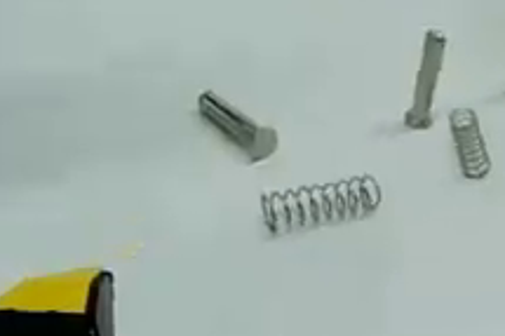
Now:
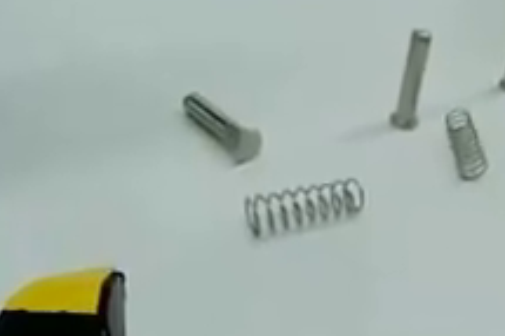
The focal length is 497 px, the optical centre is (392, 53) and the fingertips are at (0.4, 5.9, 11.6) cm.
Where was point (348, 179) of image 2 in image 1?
[365, 176]
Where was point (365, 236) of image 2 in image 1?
[379, 233]
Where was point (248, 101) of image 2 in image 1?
[261, 100]
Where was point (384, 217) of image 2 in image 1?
[398, 214]
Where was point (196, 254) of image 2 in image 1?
[208, 250]
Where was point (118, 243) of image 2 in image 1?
[126, 240]
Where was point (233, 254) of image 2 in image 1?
[247, 250]
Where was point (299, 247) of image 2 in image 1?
[313, 244]
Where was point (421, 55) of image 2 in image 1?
[436, 55]
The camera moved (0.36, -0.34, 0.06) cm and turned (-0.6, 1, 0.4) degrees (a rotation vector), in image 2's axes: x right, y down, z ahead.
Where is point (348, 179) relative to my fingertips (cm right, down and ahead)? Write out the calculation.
In image 1: (365, 176)
Lens distortion: small
Corrected for the turn = (365, 176) rotated by (0.6, -1, -0.4) degrees = (357, 171)
Shift in x = 357 - 348 = 9 px, too small to triangulate
Depth ≈ 22.9 cm
Right of the camera ≈ -2.1 cm
Down from the camera ≈ 6.0 cm
From the fingertips = (right, down, depth) - fingertips = (-2.1, 6.0, 22.9) - (0.4, 5.9, 11.6) = (-2.5, 0.1, 11.3) cm
Would closing now pinch that exact spot? no
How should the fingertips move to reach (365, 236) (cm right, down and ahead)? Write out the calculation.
In image 1: (379, 233)
Lens distortion: small
Corrected for the turn = (379, 233) rotated by (0.6, -1, -0.4) degrees = (372, 227)
Shift in y = 227 - 236 = -9 px, too small to triangulate
Depth ≈ 20.7 cm
Right of the camera ≈ -1.2 cm
Down from the camera ≈ 8.0 cm
From the fingertips = (right, down, depth) - fingertips = (-1.2, 8.0, 20.7) - (0.4, 5.9, 11.6) = (-1.6, 2.1, 9.1) cm
Would closing now pinch that exact spot? no
